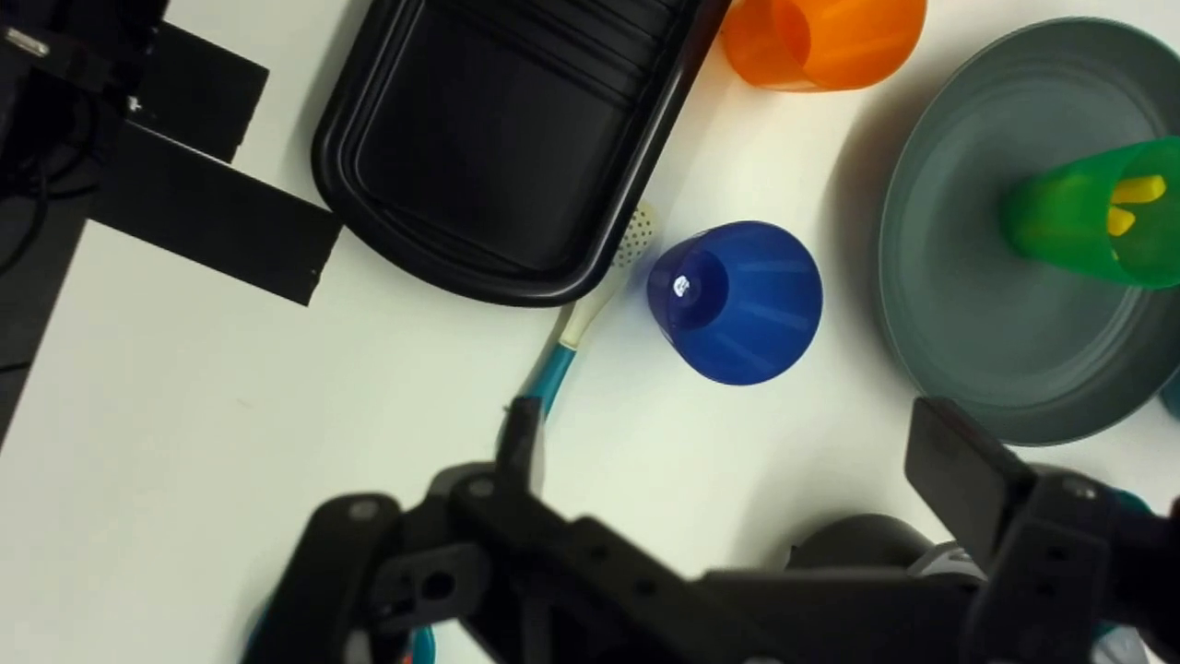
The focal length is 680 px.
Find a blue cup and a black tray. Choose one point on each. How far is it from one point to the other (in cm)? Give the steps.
Blue cup: pixel (735, 291), depth ≈ 39.1 cm
Black tray: pixel (505, 102), depth ≈ 35.8 cm
Offset across the image ≈ 16.2 cm
Depth offset = 39.1 − 35.8 = 3.3 cm
Straight-line distance = √(offset across the image² + depth offset²) = √(16.2² + 3.3²) = 16.5 cm
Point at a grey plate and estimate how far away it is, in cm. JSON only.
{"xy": [1038, 342], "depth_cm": 46.0}
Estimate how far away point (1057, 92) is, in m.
0.419
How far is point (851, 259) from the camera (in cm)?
42.5
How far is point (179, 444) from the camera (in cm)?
35.2
